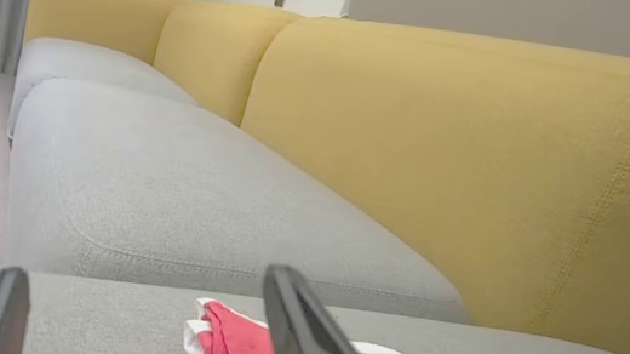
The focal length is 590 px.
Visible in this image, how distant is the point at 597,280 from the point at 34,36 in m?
2.519

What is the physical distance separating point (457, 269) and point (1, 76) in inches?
115.69

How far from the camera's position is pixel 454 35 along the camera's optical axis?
119.5cm

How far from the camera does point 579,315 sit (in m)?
0.840

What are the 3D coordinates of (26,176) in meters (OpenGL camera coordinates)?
(-0.459, 0.007, -0.886)

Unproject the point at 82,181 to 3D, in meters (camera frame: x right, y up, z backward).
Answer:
(-0.294, -0.002, -0.725)

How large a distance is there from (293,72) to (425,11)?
37.9cm

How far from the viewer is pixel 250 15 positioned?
6.381ft

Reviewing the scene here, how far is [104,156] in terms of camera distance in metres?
0.818

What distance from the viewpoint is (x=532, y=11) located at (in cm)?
138.1

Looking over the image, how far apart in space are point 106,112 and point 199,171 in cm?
35.5

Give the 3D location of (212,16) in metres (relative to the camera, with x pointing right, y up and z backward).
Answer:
(-0.365, 0.575, -2.160)

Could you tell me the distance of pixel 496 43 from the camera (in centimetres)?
110.9

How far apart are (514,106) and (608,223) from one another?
0.686ft

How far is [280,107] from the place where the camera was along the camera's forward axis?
5.127 feet

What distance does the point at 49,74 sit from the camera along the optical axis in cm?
157.5

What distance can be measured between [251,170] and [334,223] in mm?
202

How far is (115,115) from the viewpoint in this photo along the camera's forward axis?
110.8 centimetres
